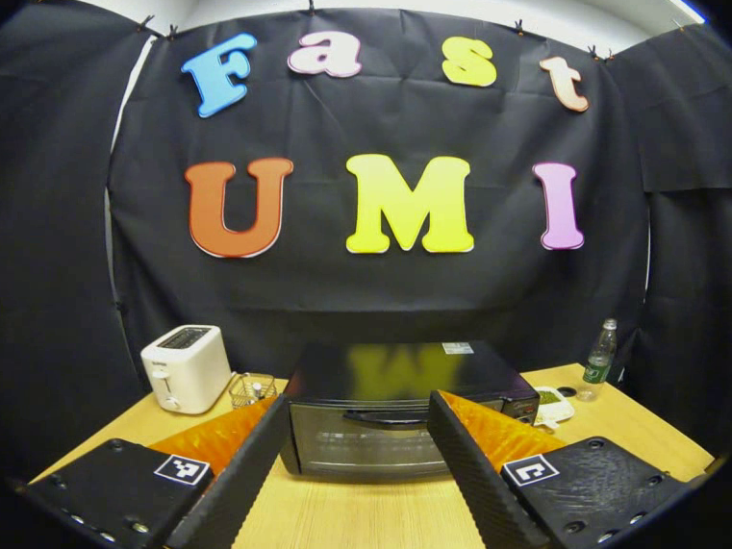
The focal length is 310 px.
Please tell me the depth of the spot at pixel (555,255) as seen from the camera. (in centimetres) around 72cm
So how far is the spot at pixel (466,93) from the spot at pixel (441,376)? (in centimetres) around 82cm
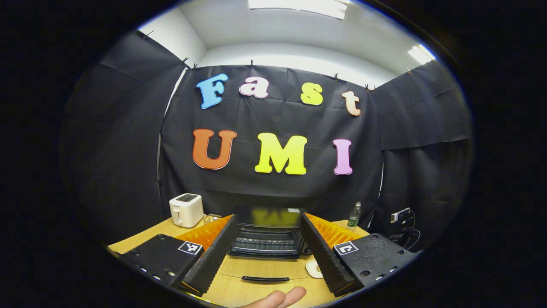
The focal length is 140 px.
Please tell me the depth of the spot at pixel (180,186) as seen from the camera. (in centimetres) around 75cm
So how far is the spot at pixel (354,193) from the spot at pixel (380,193)? (in centimetres) around 23cm
